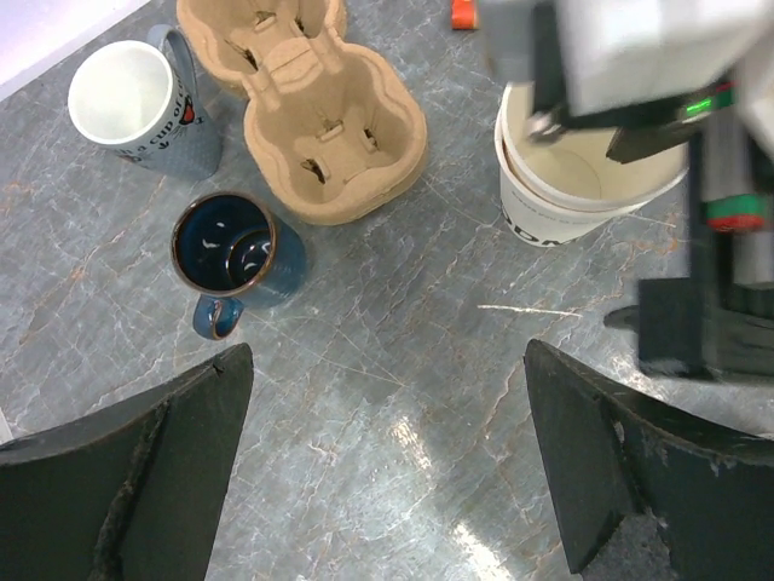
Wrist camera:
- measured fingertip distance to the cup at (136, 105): 10.4 in
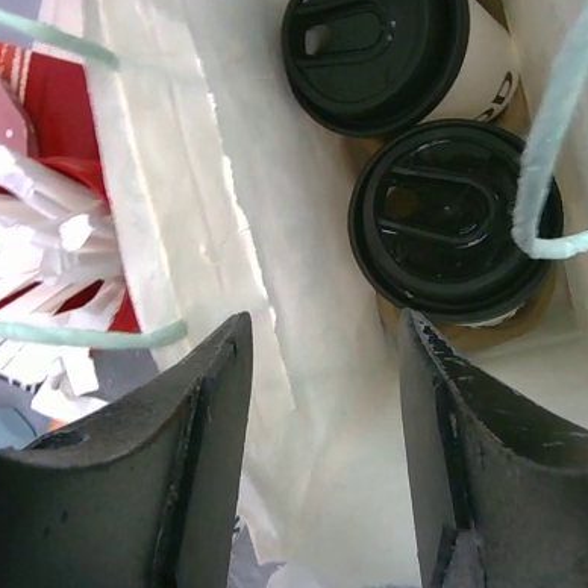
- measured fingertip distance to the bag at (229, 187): 2.6 in
